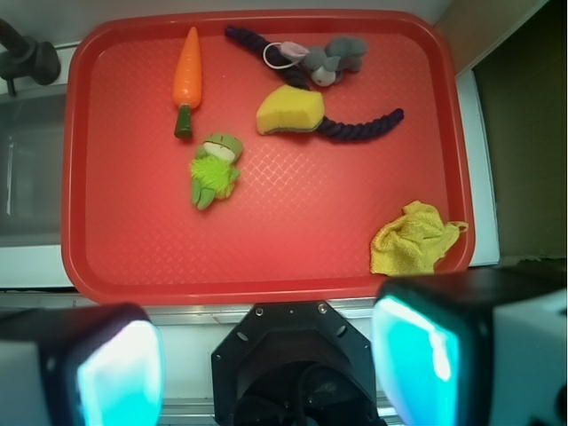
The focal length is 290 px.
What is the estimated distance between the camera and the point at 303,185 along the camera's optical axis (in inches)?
12.38

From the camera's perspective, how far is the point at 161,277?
303 mm

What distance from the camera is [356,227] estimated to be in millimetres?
310

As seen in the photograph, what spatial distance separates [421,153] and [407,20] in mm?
156

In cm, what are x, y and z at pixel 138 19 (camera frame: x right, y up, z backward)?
(-15.0, 22.6, -31.5)

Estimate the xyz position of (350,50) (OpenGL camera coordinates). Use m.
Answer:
(0.081, 0.169, -0.289)

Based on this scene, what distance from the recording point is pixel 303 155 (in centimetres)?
31.8

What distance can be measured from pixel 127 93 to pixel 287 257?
0.255m

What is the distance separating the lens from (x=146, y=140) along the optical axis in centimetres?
31.6

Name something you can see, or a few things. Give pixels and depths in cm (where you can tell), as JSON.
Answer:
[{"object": "yellow cloth", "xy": [413, 238]}, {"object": "tray", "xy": [267, 257], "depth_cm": 30.7}]

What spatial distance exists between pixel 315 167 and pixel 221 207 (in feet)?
0.360

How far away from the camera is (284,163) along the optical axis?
31.6 centimetres

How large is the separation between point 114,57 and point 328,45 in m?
0.243

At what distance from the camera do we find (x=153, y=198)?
311mm

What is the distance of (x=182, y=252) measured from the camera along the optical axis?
306mm
